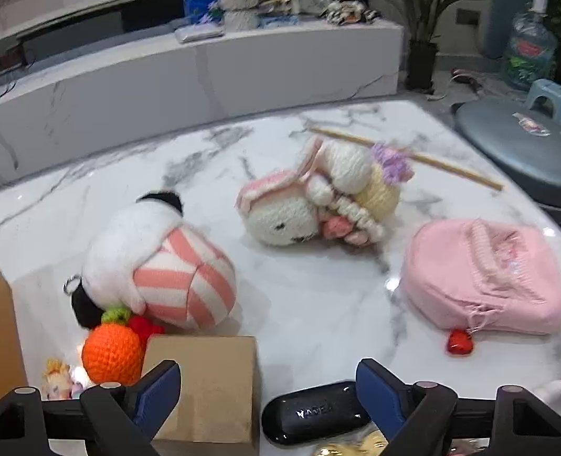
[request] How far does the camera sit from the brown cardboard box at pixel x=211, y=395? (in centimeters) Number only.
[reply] 17
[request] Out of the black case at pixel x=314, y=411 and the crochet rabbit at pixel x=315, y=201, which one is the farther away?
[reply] crochet rabbit
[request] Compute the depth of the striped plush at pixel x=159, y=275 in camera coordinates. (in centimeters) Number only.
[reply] 21
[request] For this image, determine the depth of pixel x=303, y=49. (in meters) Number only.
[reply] 1.28
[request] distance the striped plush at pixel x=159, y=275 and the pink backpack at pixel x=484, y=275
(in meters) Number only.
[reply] 0.20
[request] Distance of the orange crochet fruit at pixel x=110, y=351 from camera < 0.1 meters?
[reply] no
